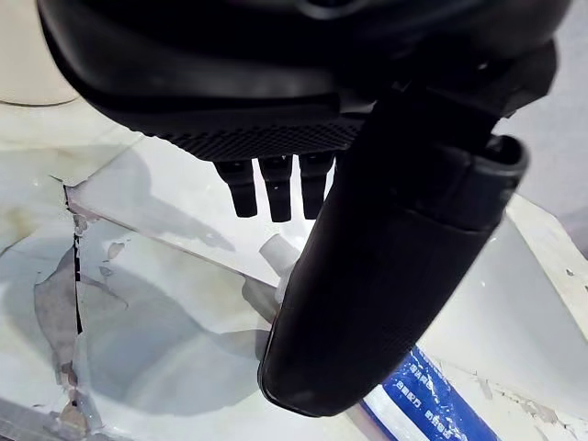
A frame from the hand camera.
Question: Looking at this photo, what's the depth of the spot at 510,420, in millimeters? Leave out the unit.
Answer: 211

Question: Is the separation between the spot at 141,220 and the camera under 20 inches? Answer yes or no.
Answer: Yes

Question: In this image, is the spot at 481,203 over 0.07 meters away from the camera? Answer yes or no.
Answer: No

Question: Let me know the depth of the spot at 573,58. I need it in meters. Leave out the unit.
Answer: 0.384

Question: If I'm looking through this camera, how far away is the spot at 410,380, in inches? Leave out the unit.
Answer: 6.4

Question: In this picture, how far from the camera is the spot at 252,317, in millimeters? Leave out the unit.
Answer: 162

